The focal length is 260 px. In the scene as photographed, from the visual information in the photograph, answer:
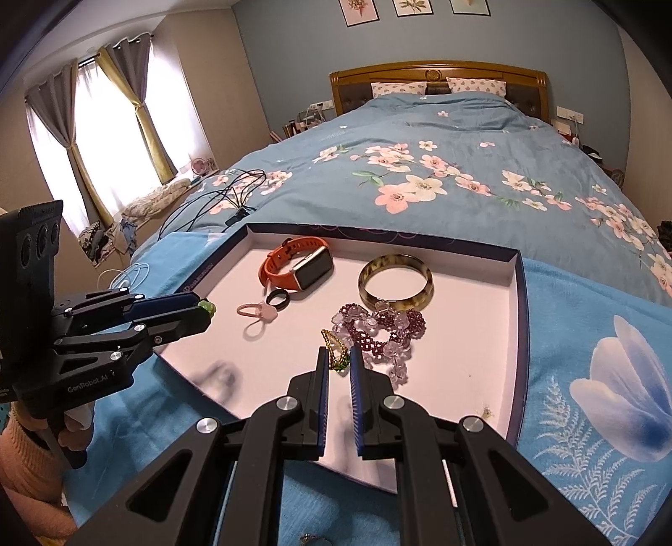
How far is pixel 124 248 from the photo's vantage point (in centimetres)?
148.3

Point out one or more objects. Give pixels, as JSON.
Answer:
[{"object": "thin gold chain", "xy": [334, 346]}, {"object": "pink ring", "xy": [255, 312]}, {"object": "orange sleeve", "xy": [25, 461]}]

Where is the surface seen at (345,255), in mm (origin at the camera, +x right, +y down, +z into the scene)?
(8, -35, 253)

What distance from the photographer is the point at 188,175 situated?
2.060 meters

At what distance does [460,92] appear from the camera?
1212 mm

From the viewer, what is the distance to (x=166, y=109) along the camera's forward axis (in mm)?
1597

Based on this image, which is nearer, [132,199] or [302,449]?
[302,449]

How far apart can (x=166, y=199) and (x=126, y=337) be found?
7.312 ft

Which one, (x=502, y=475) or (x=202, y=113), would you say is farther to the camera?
(x=202, y=113)

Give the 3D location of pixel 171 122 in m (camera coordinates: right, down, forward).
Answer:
(-1.609, -1.635, 1.720)

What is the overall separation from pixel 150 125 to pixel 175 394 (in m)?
2.633

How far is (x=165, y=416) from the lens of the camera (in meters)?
0.162

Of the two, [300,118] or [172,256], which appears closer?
[172,256]

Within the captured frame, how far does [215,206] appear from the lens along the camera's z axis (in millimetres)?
762

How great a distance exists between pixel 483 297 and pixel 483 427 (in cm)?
15.0

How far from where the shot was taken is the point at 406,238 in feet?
0.710

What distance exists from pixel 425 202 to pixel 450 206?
45mm

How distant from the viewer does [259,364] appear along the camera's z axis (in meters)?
0.186
